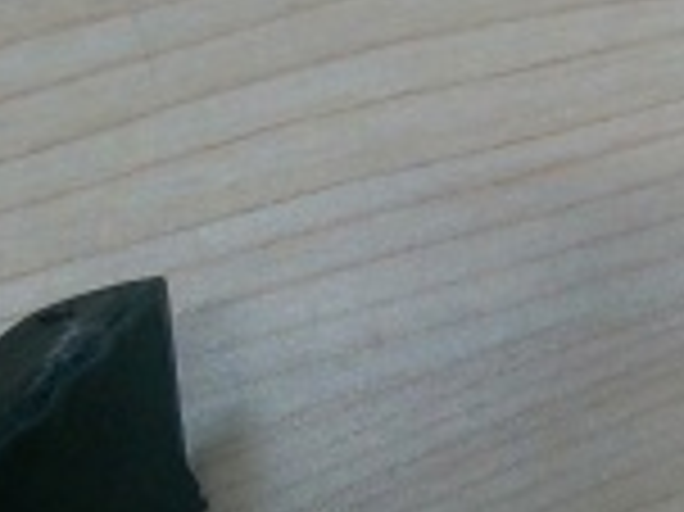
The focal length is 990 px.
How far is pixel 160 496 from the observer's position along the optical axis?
8.9 cm

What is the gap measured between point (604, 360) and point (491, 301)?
0.047 feet

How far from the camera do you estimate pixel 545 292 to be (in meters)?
0.108

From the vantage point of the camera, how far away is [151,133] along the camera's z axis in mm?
127

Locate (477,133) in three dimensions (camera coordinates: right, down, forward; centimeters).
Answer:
(1.7, -1.5, 12.0)

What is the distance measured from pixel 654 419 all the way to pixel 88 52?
0.279 feet

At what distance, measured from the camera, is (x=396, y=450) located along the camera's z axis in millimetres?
102

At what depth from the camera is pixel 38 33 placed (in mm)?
137

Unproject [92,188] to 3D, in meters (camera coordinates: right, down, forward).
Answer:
(-0.029, -0.008, 0.124)

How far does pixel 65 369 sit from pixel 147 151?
51 millimetres

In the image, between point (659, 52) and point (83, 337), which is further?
point (659, 52)

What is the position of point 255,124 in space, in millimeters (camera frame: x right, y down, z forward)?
(-10, -16, 125)

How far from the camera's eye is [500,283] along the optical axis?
0.360 feet

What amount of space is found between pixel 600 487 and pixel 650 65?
2.16 inches

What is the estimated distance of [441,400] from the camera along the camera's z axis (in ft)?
0.342

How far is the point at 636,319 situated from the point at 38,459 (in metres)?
0.063

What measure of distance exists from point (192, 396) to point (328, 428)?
15mm

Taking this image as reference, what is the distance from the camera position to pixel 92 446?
0.079 metres

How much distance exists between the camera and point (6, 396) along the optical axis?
0.075 m
